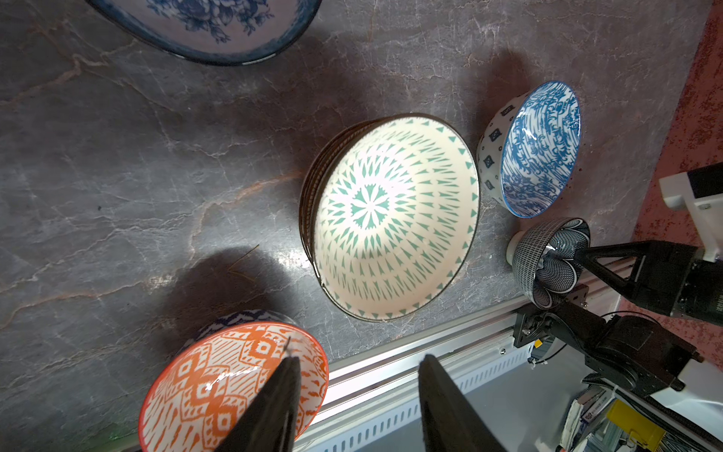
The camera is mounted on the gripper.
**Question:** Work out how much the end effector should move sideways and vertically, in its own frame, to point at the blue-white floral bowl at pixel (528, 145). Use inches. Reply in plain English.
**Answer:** The in-plane displacement from the gripper axis to the blue-white floral bowl at pixel (528, 145) amounts to 7.6 inches to the right and 1.3 inches up.

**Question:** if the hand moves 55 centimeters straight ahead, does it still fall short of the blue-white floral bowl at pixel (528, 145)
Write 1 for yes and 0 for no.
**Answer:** 0

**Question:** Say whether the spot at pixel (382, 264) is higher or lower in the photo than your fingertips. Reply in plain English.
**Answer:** The spot at pixel (382, 264) is higher in the photo.

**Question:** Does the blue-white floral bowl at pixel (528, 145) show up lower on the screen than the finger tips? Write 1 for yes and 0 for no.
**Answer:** 0.

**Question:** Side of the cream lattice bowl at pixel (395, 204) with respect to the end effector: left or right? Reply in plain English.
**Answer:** Measured against the claw, the cream lattice bowl at pixel (395, 204) lies right.

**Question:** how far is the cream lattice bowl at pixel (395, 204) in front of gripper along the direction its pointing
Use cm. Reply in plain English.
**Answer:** In the gripper's forward direction, the gap from the tips to the cream lattice bowl at pixel (395, 204) measures 12.2 centimeters.

